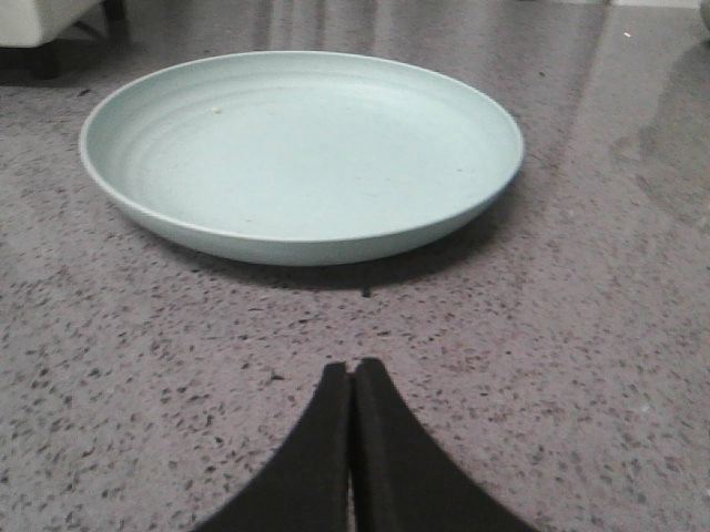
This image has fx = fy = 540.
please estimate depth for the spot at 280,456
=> I'd estimate 7.7 cm.
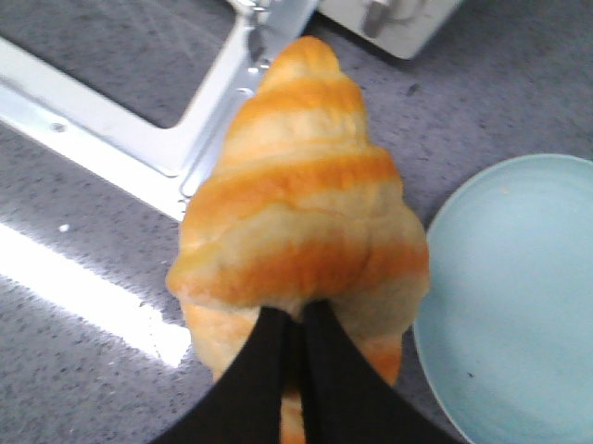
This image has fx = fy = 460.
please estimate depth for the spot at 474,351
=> I'd estimate 29.4 cm.
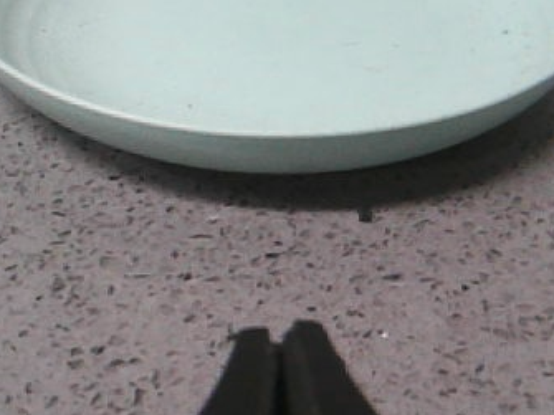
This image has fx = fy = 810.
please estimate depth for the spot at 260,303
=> I'd estimate 17.9 cm.
